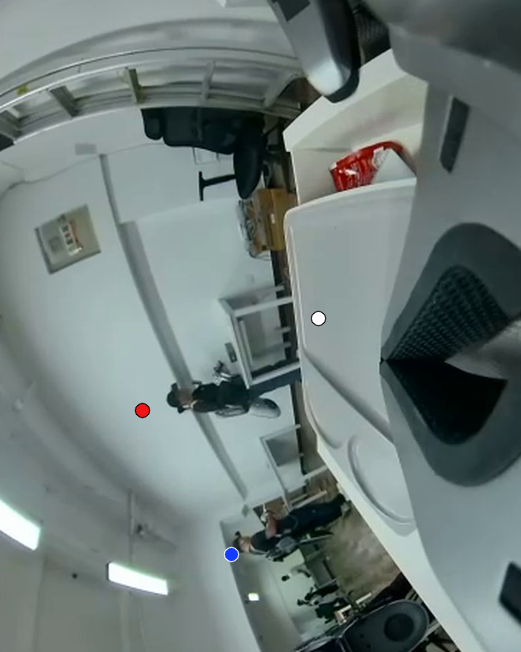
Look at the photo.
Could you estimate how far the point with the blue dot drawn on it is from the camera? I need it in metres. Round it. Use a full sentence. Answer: The camera sees the point with the blue dot drawn on it at a depth of 3.1 meters.
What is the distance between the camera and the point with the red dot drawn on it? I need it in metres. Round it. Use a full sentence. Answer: The distance from the camera to the point with the red dot drawn on it is 2.3 meters.
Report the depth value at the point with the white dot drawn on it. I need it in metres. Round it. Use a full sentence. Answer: The camera's distance to the point with the white dot drawn on it comes out to 0.2 meters.
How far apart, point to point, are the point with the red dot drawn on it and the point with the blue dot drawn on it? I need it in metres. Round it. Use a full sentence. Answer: The distance of the point with the red dot drawn on it from the point with the blue dot drawn on it is about 4.0 meters.
